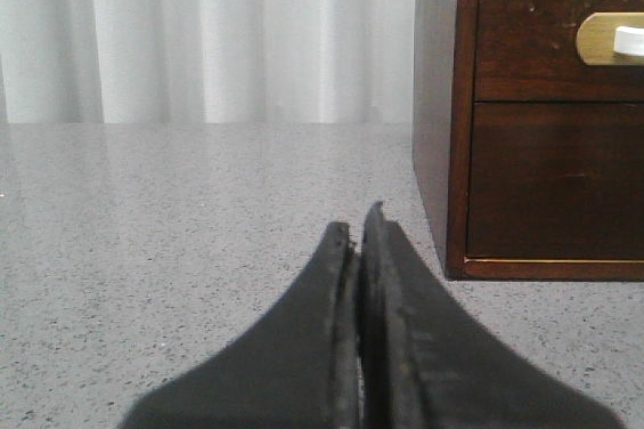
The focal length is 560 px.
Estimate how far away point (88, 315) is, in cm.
31.9
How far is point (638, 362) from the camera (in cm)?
27.8
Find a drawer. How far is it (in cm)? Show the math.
Position in the image: (578, 181)
Opposite edges: (597, 104), (597, 259)
Apparent size = 259 - 104 = 155 px
Actual size: about 9.8 cm
Depth = focal length * actual size / apparent size = 560 * 9.8 / 155 = 35.4 cm
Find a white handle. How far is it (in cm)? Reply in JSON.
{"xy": [642, 42], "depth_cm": 29.0}
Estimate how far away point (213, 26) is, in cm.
73.7
